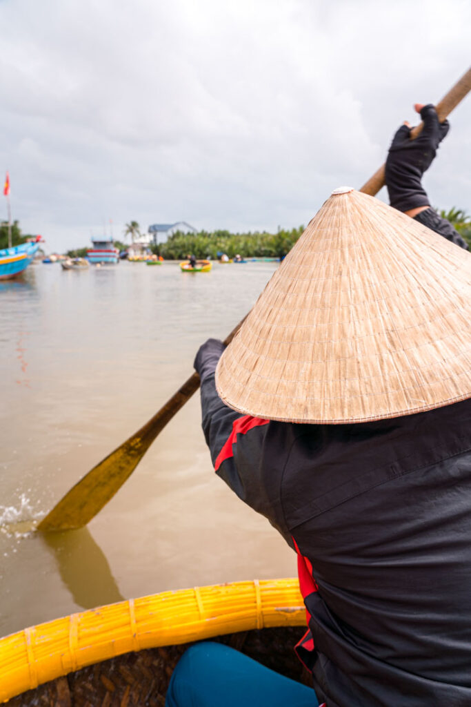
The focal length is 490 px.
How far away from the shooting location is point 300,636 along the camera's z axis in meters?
1.57

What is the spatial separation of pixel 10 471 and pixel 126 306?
34.2ft

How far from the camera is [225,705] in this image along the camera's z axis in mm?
1093

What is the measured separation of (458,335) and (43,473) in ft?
10.8

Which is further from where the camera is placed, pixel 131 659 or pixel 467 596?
pixel 131 659

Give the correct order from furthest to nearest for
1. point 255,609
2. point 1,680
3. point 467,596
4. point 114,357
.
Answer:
point 114,357, point 255,609, point 1,680, point 467,596

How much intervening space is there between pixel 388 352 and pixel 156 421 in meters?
1.51

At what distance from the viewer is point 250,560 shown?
2.53m

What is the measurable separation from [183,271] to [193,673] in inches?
1169

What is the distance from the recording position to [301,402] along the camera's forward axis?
73 centimetres

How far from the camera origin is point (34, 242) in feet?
91.9

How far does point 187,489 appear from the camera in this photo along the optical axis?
127 inches

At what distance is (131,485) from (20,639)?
1911 mm

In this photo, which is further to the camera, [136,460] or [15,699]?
[136,460]

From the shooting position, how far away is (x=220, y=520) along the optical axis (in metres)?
2.87

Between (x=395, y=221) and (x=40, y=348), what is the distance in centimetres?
782

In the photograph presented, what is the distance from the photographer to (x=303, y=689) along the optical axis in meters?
1.14

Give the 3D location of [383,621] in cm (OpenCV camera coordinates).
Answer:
(21, 39, 71)

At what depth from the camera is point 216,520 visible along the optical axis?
9.39ft

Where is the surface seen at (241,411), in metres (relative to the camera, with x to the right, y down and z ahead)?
(0.01, 0.09, 0.79)

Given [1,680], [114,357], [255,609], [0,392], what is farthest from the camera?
[114,357]

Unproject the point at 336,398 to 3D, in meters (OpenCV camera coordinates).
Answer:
(0.15, 0.06, 0.70)

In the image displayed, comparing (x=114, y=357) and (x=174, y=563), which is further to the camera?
(x=114, y=357)
